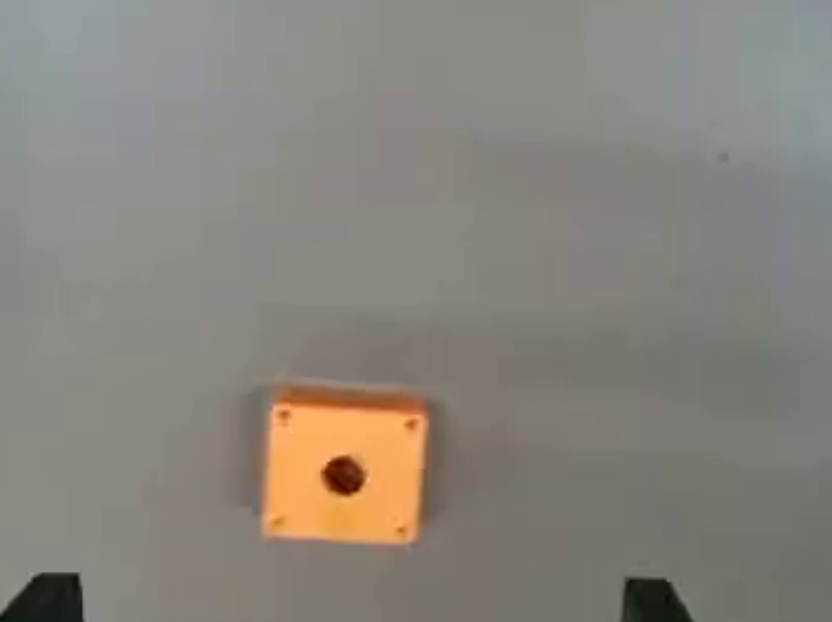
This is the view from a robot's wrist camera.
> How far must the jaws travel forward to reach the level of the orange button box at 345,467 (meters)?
0.298 m
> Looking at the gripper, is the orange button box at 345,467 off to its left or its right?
left
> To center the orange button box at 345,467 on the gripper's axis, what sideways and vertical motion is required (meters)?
left 0.028 m and down 0.075 m
